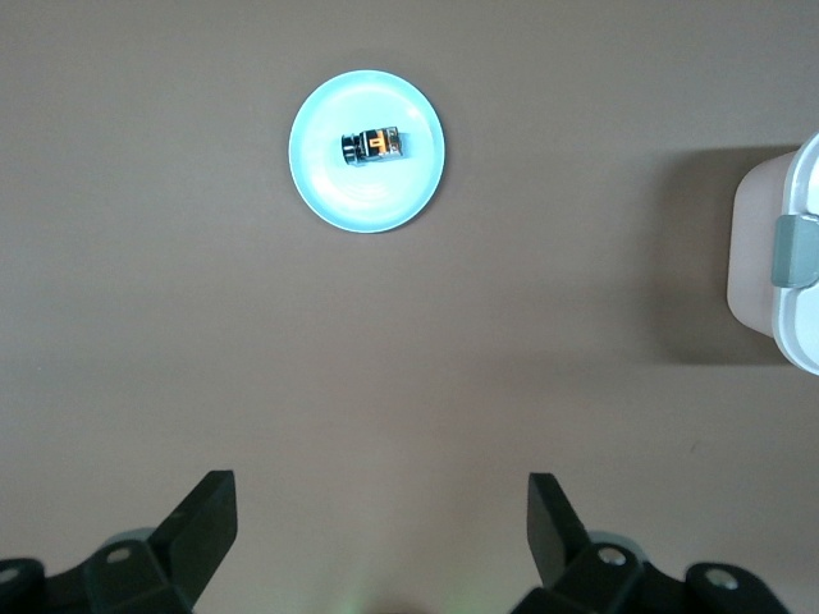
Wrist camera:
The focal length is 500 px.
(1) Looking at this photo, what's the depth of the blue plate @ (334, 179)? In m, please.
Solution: Its depth is about 0.603 m.
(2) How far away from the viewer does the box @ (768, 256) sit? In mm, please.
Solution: Roughly 489 mm from the viewpoint.
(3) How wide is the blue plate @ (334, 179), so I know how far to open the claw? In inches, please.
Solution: 7.3 in, roughly.
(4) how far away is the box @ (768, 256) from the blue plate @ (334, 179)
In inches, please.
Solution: Around 18.7 in.
